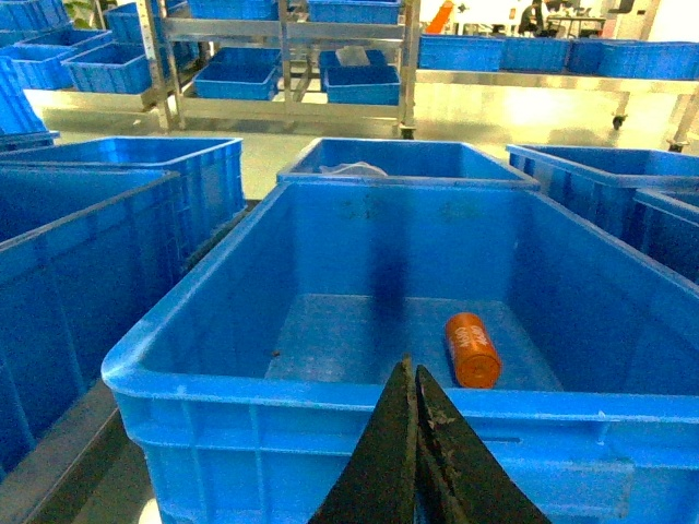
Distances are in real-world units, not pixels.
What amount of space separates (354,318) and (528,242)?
23.1 centimetres

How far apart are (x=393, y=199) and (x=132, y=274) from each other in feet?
1.046

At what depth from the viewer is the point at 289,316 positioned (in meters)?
0.544

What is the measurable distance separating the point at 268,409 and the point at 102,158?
100.9 cm

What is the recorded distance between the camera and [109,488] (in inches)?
12.99

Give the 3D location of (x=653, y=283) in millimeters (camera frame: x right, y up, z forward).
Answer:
(204, -8, 302)

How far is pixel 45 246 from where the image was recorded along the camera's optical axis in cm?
34.6

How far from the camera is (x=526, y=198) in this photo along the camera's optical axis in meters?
0.546

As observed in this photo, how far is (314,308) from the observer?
56.3 centimetres

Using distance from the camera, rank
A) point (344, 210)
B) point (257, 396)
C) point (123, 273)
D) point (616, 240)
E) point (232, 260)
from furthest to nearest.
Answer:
point (344, 210) > point (123, 273) > point (616, 240) > point (232, 260) > point (257, 396)

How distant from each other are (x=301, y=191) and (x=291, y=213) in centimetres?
3.3

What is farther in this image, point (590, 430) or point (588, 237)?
point (588, 237)

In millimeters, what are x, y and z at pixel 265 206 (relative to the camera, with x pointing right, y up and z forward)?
(-92, 65, 438)

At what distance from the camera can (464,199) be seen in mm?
557

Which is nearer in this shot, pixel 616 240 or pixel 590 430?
pixel 590 430

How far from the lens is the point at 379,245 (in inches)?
22.76

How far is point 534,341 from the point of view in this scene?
1.622 feet

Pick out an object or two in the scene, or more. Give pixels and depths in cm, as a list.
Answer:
- orange cap [472,347]: 41.3 cm
